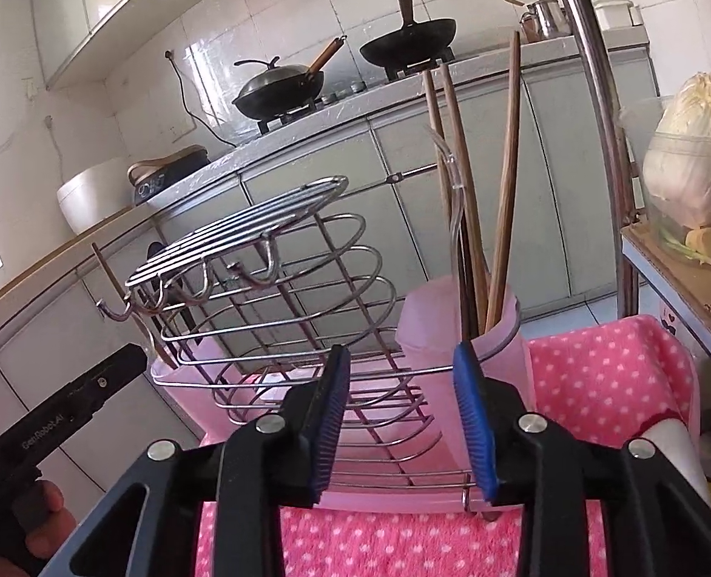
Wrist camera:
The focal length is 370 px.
<question>The wooden chopsticks at [506, 173]: less than 8 in from camera? (Y/N)</question>
<answer>Y</answer>
<question>distance camera the spot at pixel [541, 323]
In inches, please. No need to be exact. Reply in plain English.</question>
<answer>41 in, roughly.</answer>
<question>What's the spatial distance between the spot at pixel [355, 554] and the spot at pixel [536, 270]? In inches, please. No need to be exact. Reply in plain English.</question>
<answer>About 36 in apart.</answer>
